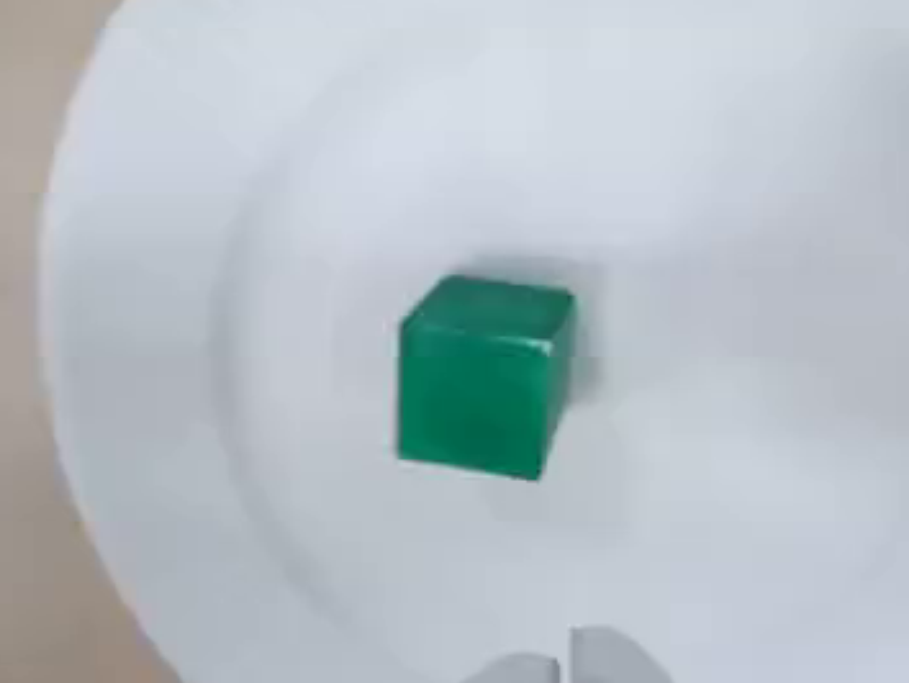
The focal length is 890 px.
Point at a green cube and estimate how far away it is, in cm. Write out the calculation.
Position in the image: (484, 340)
Opposite edges: (469, 468), (495, 282)
Size in pixels = sqrt((495 - 469)^2 + (468 - 282)^2) = 188 px
True size ≈ 2.3 cm
Distance from the camera = focal length * true size / size in pixels = 890 * 2.3 / 188 = 10.9 cm
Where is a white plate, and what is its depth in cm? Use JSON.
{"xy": [769, 29], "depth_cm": 9.8}
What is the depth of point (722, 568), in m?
0.12
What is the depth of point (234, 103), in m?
0.11
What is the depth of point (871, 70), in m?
0.10
